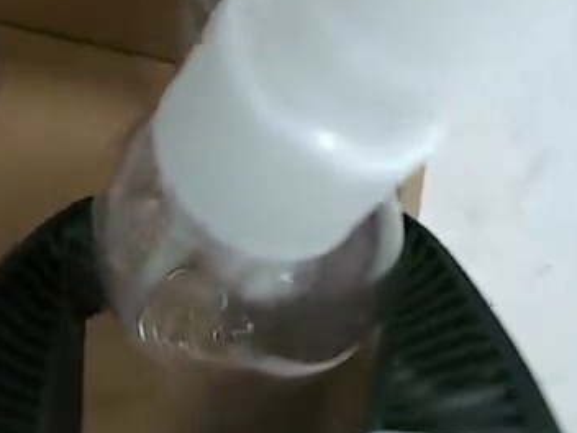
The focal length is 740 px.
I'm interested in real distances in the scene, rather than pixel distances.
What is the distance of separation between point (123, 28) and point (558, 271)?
128mm

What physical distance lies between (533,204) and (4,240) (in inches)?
5.41

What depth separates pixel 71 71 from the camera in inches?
7.67

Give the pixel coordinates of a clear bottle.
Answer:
[251,314]

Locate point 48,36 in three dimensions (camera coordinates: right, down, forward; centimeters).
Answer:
(-6.7, -5.0, 19.7)

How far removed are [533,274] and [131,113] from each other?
4.39 inches

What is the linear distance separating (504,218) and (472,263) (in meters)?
0.02

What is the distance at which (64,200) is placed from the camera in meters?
0.18

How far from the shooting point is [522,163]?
0.21m

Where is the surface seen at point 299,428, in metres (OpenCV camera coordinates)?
(0.002, 0.048, 0.174)

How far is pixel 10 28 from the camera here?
7.73 inches

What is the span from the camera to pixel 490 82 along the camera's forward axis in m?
0.21

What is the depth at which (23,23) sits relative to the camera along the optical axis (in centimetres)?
19.2

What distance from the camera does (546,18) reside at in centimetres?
22.4

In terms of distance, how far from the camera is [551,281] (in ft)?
0.65
